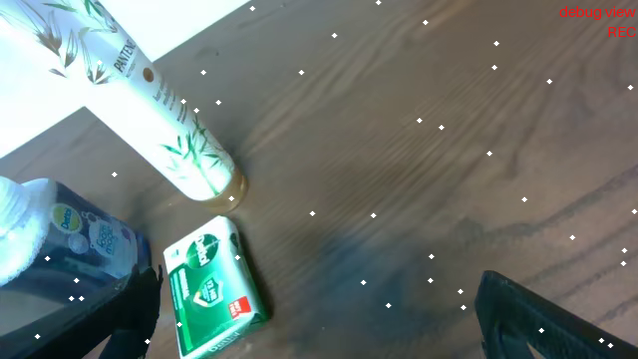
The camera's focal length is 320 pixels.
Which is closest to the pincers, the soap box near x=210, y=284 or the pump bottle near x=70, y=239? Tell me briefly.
Closer one's the soap box.
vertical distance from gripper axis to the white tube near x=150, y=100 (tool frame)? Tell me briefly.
It's 3.1cm up.
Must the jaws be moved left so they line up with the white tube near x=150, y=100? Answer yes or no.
Yes
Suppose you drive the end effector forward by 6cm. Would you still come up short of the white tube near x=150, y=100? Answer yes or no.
Yes
